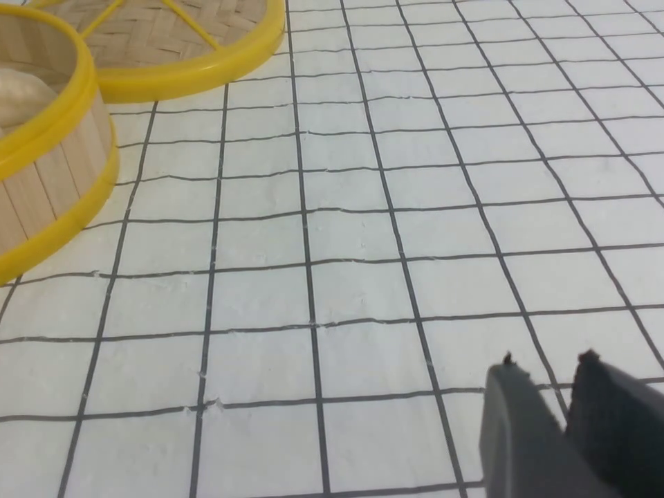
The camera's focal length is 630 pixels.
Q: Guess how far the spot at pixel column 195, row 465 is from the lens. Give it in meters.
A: 0.234 meters
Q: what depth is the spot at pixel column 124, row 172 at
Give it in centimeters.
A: 37.6 centimeters
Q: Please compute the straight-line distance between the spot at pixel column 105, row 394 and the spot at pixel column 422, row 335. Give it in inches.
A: 5.5 inches
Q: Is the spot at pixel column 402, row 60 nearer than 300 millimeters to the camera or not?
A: nope
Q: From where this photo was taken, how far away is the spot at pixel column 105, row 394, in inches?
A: 10.1 inches
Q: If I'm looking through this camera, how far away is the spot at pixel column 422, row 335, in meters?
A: 0.280 meters
